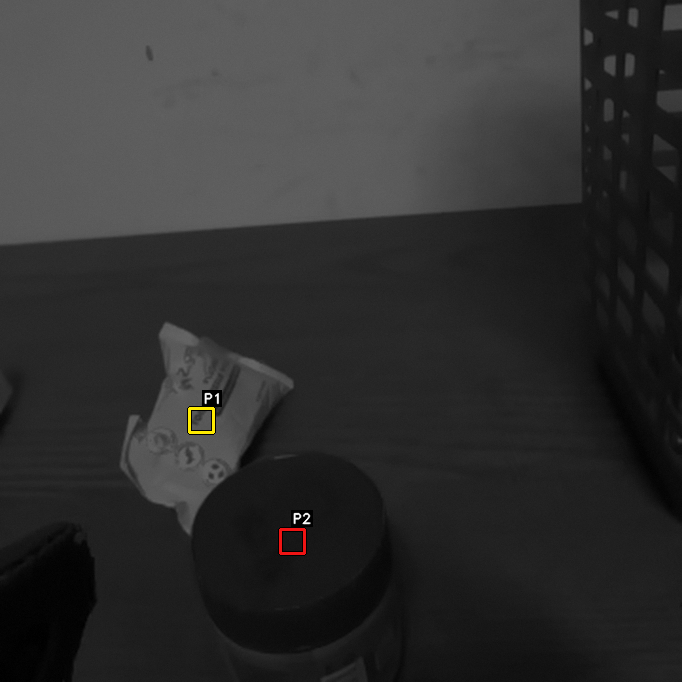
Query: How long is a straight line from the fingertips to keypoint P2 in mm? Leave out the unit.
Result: 114
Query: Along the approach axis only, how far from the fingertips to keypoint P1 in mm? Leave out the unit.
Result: 194
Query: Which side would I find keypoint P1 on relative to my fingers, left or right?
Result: left
